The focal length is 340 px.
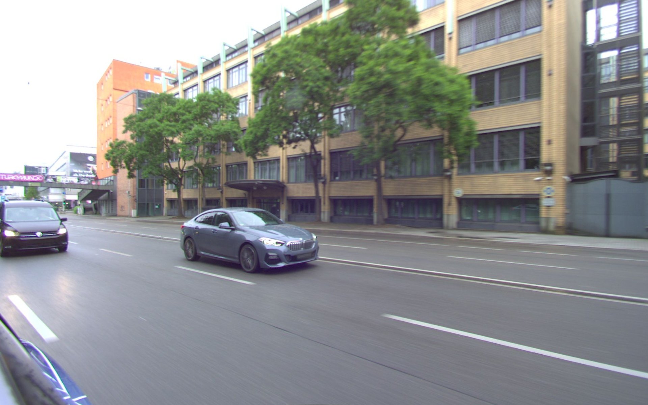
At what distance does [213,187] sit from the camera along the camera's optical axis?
46.0m

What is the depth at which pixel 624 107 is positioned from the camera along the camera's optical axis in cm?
2701

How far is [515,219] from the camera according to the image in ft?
72.3

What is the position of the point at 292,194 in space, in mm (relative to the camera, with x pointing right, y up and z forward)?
(-2796, 702, 34965)

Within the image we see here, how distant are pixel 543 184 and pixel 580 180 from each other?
513 centimetres

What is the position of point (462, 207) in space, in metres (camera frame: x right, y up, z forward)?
(10.44, -0.40, 24.48)

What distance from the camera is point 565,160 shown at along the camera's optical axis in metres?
19.5

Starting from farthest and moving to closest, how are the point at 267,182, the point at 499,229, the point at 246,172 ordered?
the point at 246,172, the point at 267,182, the point at 499,229

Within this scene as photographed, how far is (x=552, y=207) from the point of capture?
776 inches

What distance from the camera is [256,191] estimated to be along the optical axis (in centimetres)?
3893

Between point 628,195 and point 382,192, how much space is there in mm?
15070

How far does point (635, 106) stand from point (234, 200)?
1641 inches

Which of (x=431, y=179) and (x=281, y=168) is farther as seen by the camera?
(x=281, y=168)

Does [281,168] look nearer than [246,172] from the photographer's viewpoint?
Yes

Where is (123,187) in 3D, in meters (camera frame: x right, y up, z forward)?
(-31.89, 2.26, 54.87)

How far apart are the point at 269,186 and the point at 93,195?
4598 centimetres

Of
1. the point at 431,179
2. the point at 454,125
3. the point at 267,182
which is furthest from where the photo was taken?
the point at 267,182

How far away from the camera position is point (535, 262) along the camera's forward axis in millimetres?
8975

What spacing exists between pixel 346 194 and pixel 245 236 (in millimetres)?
22506

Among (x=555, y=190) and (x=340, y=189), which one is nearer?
(x=555, y=190)

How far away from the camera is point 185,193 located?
50890 mm

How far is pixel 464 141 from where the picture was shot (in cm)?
1885

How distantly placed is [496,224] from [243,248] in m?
19.7
